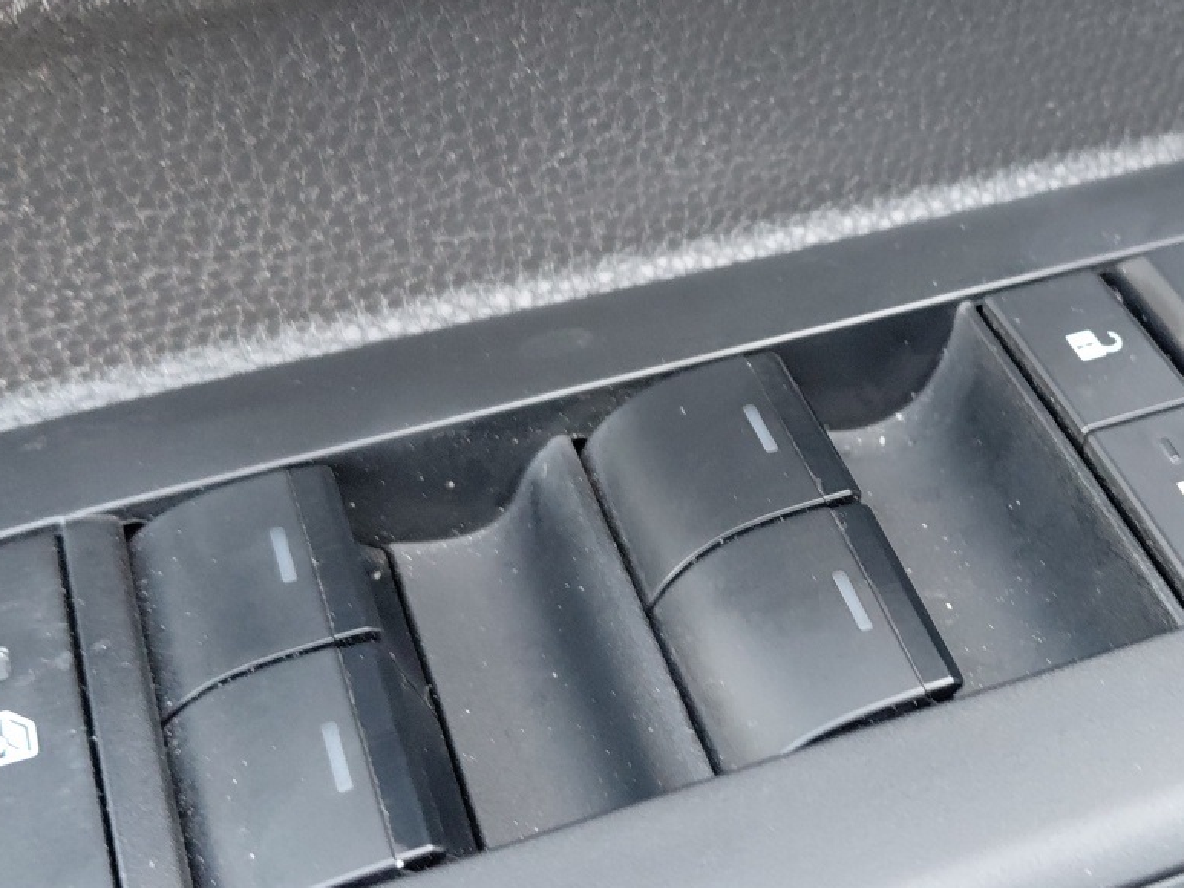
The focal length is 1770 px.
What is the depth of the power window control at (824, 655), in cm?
17.4
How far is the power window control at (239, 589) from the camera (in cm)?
17.5
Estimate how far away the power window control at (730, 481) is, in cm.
19.0
